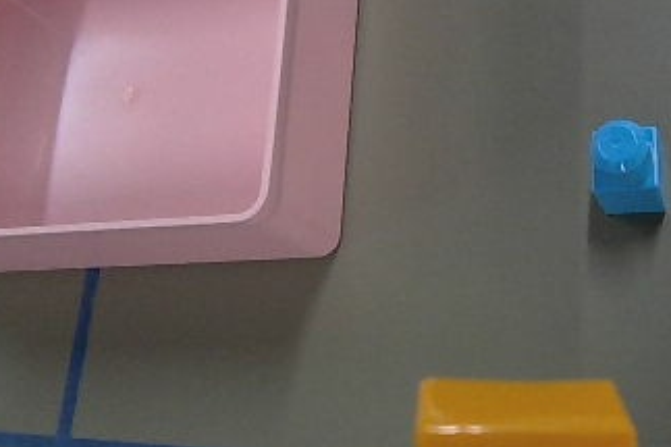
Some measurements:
Input: What's the actual width across the small blue block? Use a full sentence.
Output: From the image, the width of the small blue block is estimated at 3.2 centimetres.
Input: Range to the small blue block? Use a full sentence.
Output: As far as I can tell, the small blue block is 43.7 centimetres from the camera.
